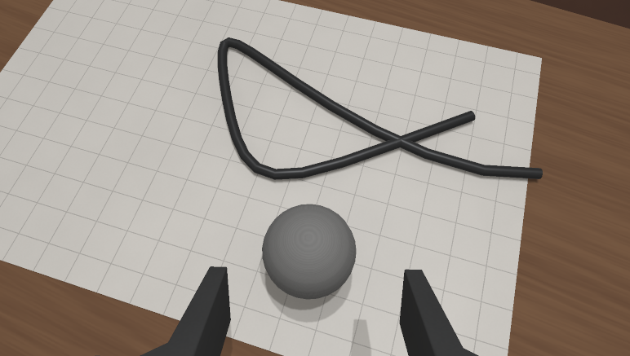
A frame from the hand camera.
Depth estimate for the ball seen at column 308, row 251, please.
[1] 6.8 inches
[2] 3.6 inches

1

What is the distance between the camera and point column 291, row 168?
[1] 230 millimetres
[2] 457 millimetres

1

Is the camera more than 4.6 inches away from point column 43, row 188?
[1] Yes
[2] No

1

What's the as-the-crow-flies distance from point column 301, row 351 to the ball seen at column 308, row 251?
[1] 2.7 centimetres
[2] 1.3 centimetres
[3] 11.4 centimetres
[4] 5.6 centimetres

4

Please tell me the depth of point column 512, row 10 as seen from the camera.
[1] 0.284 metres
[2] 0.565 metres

1

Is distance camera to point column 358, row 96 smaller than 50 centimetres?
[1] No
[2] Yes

2

